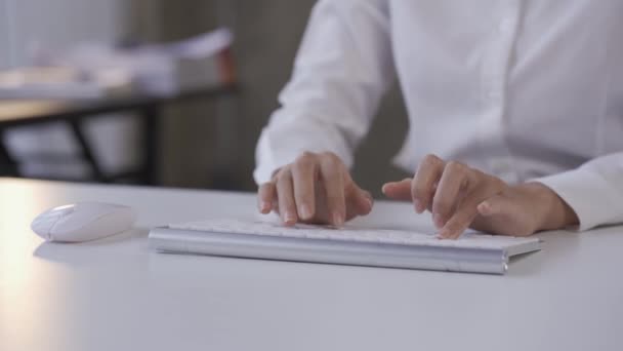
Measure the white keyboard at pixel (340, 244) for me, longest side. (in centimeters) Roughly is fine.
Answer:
29
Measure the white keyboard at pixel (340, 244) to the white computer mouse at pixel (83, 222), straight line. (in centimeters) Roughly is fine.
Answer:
22
